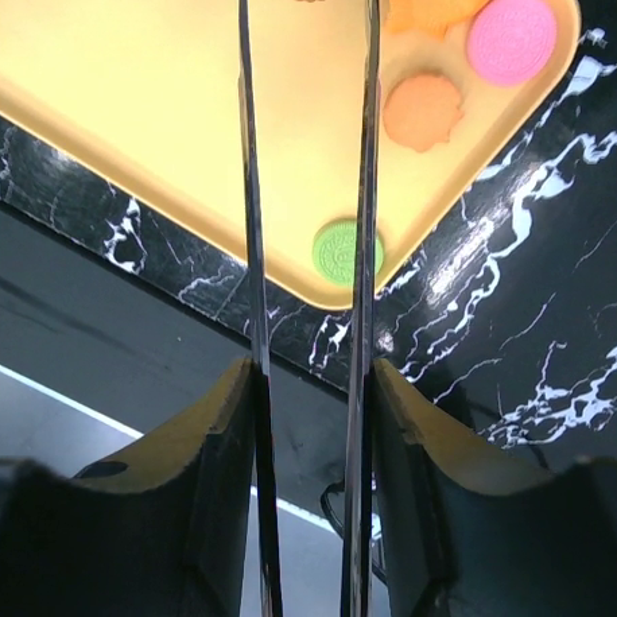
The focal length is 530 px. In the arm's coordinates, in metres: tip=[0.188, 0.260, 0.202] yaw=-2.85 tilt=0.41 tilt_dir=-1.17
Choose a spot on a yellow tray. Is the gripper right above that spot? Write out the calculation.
Yellow tray: pixel (115, 63)
Spot straight below the gripper: (330, 189)
Gap right in the image ≈ -0.119 m
Gap up in the image ≈ 0.071 m
Image right, in the arm's axes = (cos(yaw), sin(yaw)) = (cos(-2.85), sin(-2.85)) = (-0.958, -0.287)
Image up, in the arm's axes = (-sin(yaw), cos(yaw)) = (0.287, -0.958)
Move = gap right * image right + gap up * image up = -0.119 * (-0.958, -0.287) + 0.071 * (0.287, -0.958) = (0.134, -0.034) m
New position = tip + move = (0.188, 0.260) + (0.134, -0.034) = (0.322, 0.226) m
Distance to move = sqrt(0.134^2 + (-0.034)^2) = 0.138 m
Lined up (within 0.02 m)? 0.138 >= 0.02, so no
